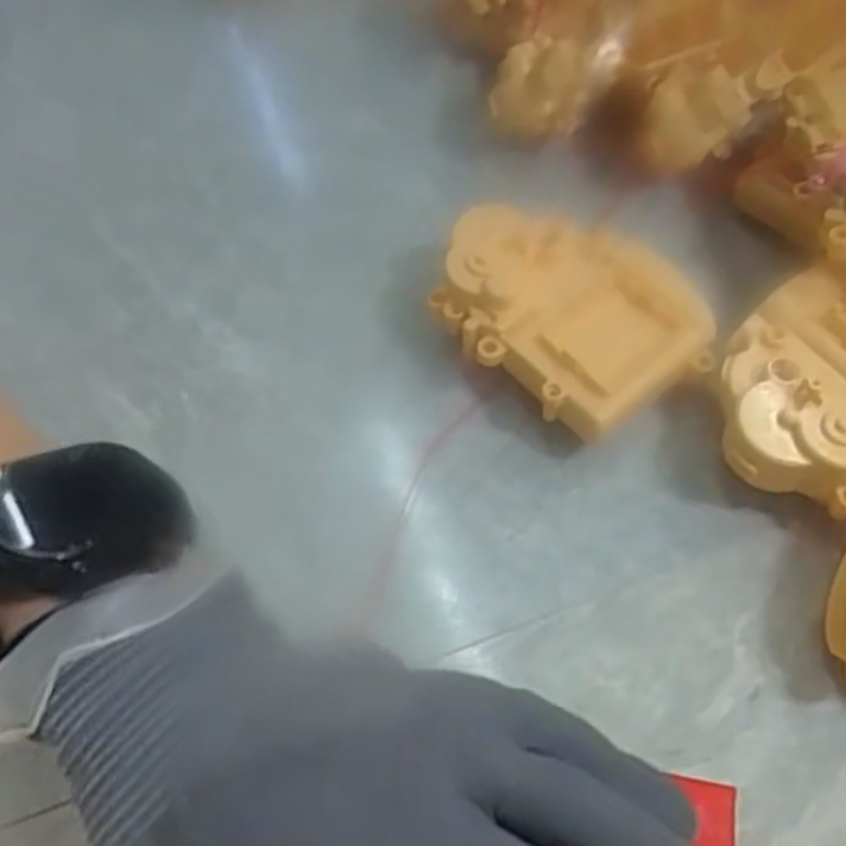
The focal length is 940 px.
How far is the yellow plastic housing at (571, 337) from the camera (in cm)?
34.7
